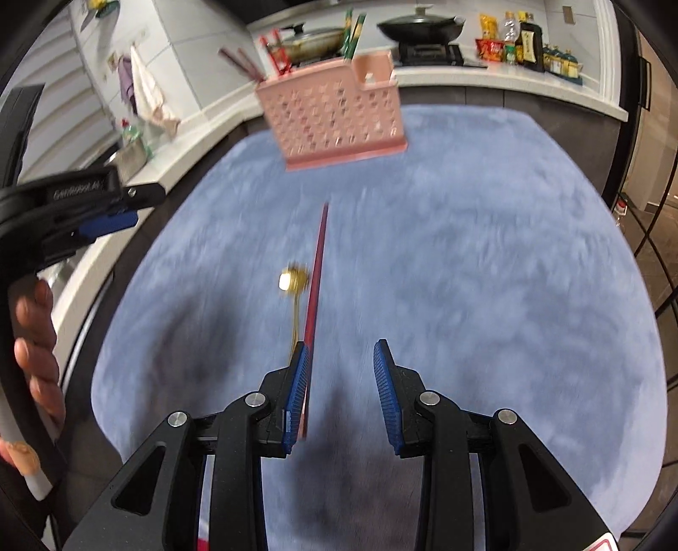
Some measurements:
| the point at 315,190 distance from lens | 32 cm. |
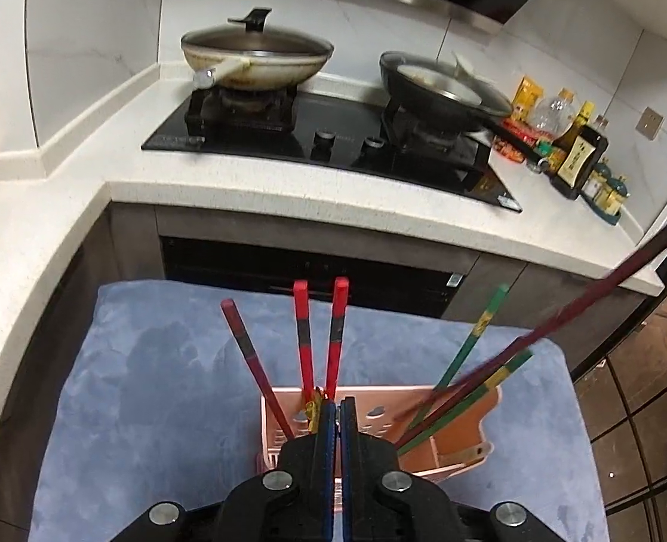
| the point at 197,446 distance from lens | 32 cm. |
